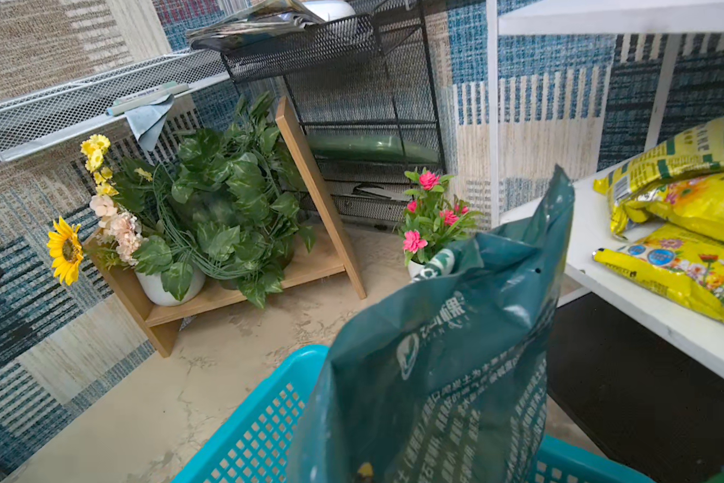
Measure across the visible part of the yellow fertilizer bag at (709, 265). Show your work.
True span ≈ 4.8 cm
Edge pixels: (693, 309), (719, 242)
Span in pixels = √((719 - 693)² + (309 - 242)²) = 72 px
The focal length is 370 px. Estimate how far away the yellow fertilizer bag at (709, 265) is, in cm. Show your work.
Depth = focal length × true span / span in pixels = 370 × 4.8 / 72 = 24.7 cm
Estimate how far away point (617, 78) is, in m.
0.477
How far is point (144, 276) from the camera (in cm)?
57.6
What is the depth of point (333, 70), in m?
0.691
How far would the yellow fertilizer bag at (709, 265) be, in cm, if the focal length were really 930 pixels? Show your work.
Depth = focal length × true span / span in pixels = 930 × 4.8 / 72 = 62.0 cm
